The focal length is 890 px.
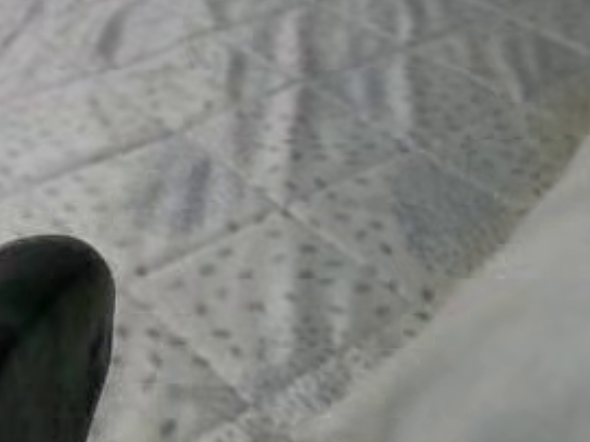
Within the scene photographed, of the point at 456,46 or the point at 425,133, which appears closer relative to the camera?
the point at 425,133

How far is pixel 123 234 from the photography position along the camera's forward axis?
0.454 meters

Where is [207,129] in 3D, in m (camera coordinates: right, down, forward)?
(-0.051, -0.054, 0.535)

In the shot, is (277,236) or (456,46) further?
(456,46)

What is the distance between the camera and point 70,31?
2.084ft

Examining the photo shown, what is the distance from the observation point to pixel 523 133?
53.5 centimetres

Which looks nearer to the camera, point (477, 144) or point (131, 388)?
point (131, 388)

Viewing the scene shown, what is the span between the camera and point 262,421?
1.182 ft

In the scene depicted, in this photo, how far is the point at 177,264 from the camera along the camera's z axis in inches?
17.18

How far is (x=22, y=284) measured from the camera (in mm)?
86

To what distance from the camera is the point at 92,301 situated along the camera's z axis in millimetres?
97

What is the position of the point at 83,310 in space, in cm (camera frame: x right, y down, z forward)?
(-2.2, 0.9, 9.4)

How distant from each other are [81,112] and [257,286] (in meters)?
0.195

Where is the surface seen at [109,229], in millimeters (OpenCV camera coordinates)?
(-94, 5, 458)

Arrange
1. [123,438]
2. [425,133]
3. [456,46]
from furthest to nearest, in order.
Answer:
1. [456,46]
2. [425,133]
3. [123,438]

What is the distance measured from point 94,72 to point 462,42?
0.838ft

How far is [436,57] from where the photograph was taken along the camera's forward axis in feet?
2.000

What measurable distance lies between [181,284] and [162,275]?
0.012 meters

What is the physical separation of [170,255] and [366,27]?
0.283m

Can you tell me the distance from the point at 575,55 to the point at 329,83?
181 millimetres

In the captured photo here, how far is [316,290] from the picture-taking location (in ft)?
1.381

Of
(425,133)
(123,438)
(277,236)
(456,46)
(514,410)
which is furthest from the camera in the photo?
(456,46)

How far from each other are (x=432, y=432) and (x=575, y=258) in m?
0.074
